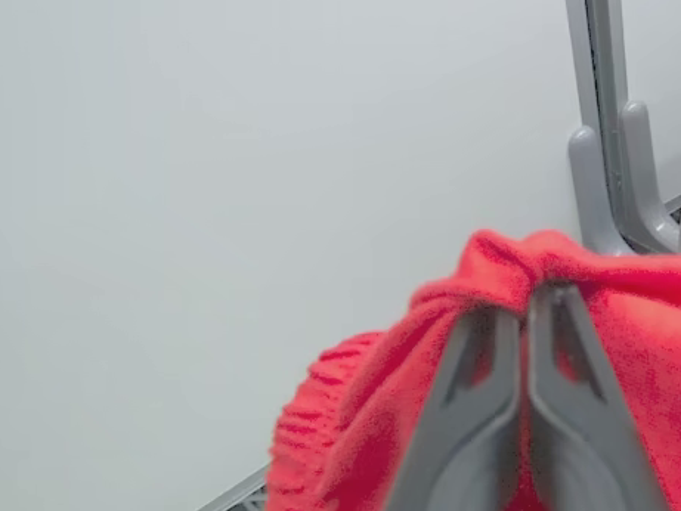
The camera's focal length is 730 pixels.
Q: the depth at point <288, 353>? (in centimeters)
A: 70.2
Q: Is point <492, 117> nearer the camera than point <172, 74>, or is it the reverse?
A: point <172, 74>
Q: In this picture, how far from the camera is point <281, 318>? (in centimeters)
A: 68.5
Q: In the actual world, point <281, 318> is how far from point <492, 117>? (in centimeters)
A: 27.5
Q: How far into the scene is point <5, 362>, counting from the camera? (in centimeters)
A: 60.2
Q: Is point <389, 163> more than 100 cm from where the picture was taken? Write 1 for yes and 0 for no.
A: 0
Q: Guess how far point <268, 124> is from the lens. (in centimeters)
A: 61.2
